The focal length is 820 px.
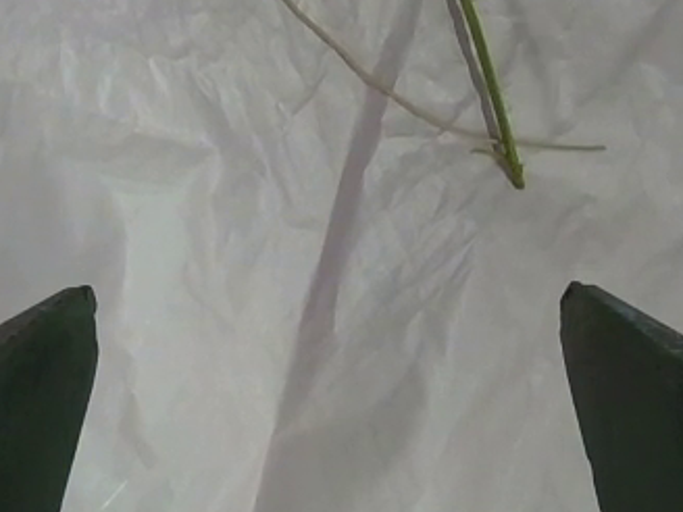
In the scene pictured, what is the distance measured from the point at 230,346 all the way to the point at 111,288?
4.6 cm

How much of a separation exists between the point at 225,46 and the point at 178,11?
0.019m

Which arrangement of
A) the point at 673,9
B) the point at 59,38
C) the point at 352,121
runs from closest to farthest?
the point at 59,38, the point at 352,121, the point at 673,9

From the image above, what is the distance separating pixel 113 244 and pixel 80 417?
0.390ft

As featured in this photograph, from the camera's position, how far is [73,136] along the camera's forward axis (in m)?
0.248

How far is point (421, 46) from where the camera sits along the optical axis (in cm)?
29.5

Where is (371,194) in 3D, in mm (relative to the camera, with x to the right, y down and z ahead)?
(8, -23, 297)

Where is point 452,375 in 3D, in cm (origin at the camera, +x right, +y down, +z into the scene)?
(4.0, 4.4, 32.6)

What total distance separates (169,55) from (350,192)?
0.078 meters

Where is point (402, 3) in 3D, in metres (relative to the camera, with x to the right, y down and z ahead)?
(0.019, -0.089, 0.288)

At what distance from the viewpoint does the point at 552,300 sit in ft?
1.133

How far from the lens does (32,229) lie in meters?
0.247

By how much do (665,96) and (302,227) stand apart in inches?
6.80

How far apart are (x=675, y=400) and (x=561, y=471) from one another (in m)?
0.279

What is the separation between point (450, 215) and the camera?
12.34 inches

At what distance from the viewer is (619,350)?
0.127 meters

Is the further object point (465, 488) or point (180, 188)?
point (465, 488)

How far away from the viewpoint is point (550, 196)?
0.334 meters

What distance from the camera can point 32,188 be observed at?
0.245m

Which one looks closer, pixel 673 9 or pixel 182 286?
pixel 182 286

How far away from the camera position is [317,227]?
29.1cm

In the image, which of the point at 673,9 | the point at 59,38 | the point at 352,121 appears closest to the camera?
the point at 59,38
